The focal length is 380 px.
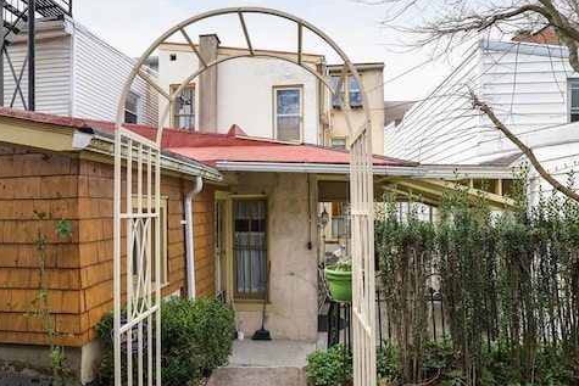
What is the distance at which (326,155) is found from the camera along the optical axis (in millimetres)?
6349

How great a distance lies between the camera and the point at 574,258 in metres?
3.39

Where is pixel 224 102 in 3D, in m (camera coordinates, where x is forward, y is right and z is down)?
(11.91, -2.04, -2.83)

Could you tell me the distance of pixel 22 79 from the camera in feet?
29.5

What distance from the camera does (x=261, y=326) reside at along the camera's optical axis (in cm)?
678

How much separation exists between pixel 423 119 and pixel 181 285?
9256 mm

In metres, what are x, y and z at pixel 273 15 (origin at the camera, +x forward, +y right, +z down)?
(2.81, -0.12, -1.31)

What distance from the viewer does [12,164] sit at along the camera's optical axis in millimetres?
3484

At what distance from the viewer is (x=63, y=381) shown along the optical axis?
3.34m

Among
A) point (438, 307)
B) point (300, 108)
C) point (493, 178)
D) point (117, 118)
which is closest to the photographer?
point (117, 118)

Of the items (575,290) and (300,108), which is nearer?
(575,290)

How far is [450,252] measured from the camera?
352cm

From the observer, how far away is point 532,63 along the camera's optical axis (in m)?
8.03

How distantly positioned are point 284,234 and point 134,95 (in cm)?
733

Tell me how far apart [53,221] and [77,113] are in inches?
268

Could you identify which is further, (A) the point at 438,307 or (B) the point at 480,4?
(A) the point at 438,307

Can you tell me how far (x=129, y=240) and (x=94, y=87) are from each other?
28.0 ft

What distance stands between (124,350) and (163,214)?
1.81 m

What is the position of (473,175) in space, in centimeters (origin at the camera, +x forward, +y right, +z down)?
(713, 345, -32)

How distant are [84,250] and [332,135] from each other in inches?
591

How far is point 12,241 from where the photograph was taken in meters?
3.48

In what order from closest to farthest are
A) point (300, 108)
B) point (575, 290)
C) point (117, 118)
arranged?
1. point (117, 118)
2. point (575, 290)
3. point (300, 108)

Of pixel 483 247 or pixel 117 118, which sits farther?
pixel 483 247
